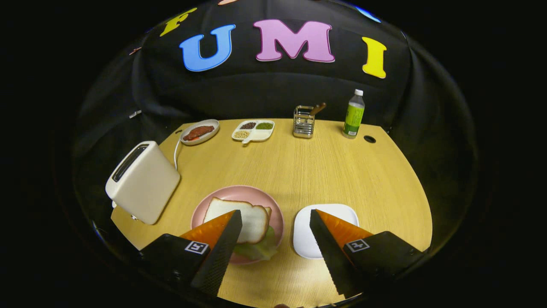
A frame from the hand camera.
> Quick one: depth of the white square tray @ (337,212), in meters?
approximately 0.269 meters
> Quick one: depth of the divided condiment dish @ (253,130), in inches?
approximately 21.3 inches
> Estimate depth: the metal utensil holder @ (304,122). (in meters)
approximately 0.475 meters
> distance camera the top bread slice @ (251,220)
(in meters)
approximately 0.247 meters
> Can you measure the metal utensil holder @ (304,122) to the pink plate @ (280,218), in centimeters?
approximately 36.9 centimeters
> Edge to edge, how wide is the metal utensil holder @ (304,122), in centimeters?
approximately 7.4 centimeters
